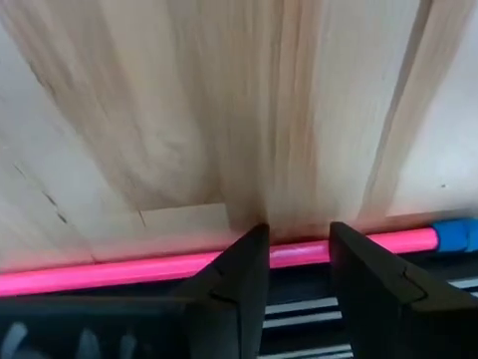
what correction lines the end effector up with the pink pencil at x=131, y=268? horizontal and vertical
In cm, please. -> 5.8 left and 0.9 down
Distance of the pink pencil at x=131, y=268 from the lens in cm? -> 10.8
